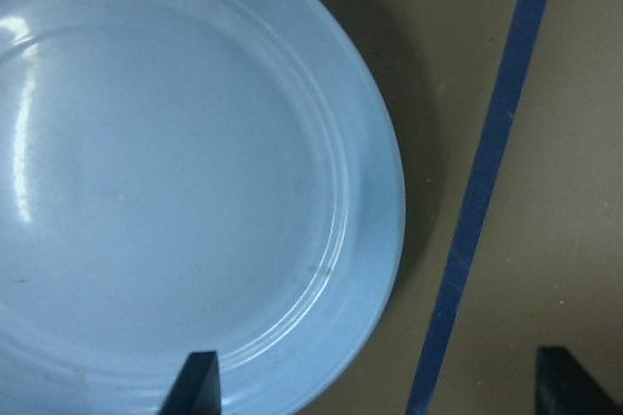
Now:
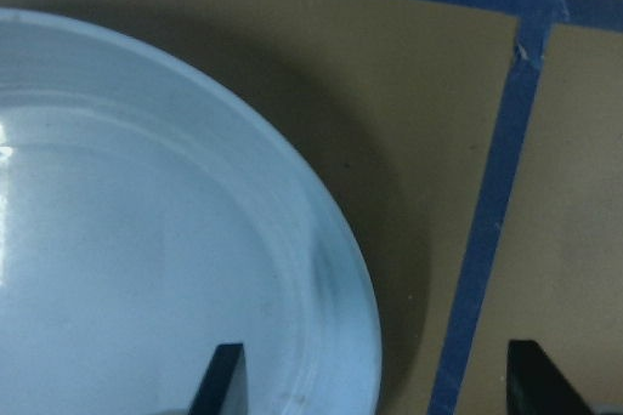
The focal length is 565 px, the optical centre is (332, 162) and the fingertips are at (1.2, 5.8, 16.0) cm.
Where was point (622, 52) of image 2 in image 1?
out of view
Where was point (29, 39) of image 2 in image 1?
out of view
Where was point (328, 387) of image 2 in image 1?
[353, 258]
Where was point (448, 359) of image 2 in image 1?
[460, 241]
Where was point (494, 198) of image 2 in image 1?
[508, 88]
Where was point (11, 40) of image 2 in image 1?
out of view
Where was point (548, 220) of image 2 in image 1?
[555, 111]
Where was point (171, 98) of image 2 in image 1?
out of view
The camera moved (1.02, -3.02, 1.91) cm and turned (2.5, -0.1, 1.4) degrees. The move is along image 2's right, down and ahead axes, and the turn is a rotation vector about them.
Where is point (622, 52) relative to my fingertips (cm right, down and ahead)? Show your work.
Match in image 1: out of view, so can't triangulate
Depth ≈ 16.6 cm
Right of the camera = (x - centre x) · depth / focal length = (622 - 332) · 16.6 / 565 = 8.5 cm
Down from the camera = (y - centre y) · depth / focal length = (52 - 162) · 16.6 / 565 = -3.2 cm
From the fingertips = (right, down, depth) - fingertips = (8.5, -3.2, 16.6) - (1.2, 5.8, 16.0) = (7.3, -9.0, 0.6) cm
Between the fingers? no
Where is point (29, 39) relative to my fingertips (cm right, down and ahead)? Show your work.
Match in image 1: out of view, so can't triangulate
Depth ≈ 14.5 cm
Right of the camera = (x - centre x) · depth / focal length = (29 - 332) · 14.5 / 565 = -7.8 cm
Down from the camera = (y - centre y) · depth / focal length = (39 - 162) · 14.5 / 565 = -3.2 cm
From the fingertips = (right, down, depth) - fingertips = (-7.8, -3.2, 14.5) - (1.2, 5.8, 16.0) = (-9.0, -9.0, -1.5) cm
Between the fingers? no
